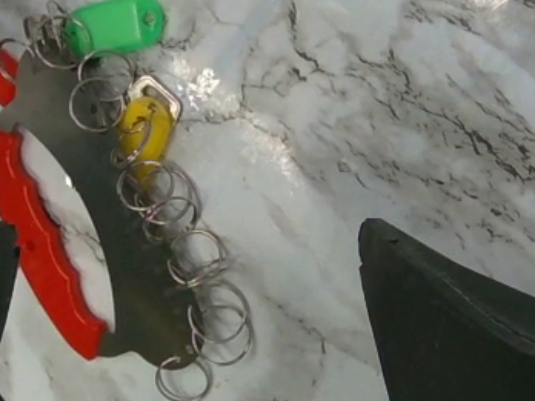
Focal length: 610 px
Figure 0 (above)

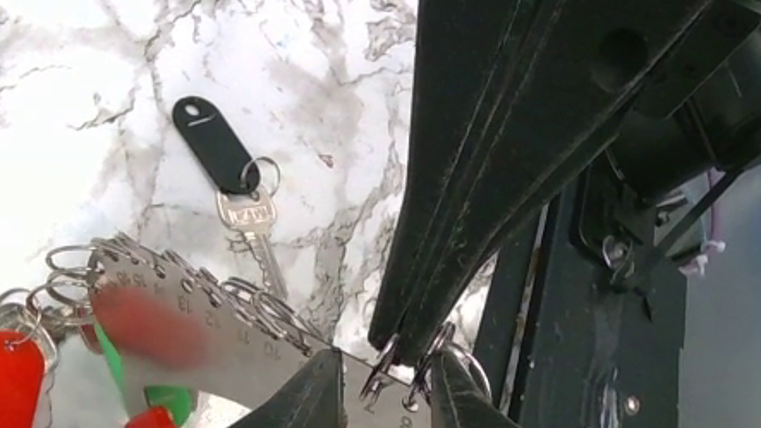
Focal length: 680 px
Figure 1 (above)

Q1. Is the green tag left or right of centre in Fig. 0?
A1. left

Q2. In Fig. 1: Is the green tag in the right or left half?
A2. left

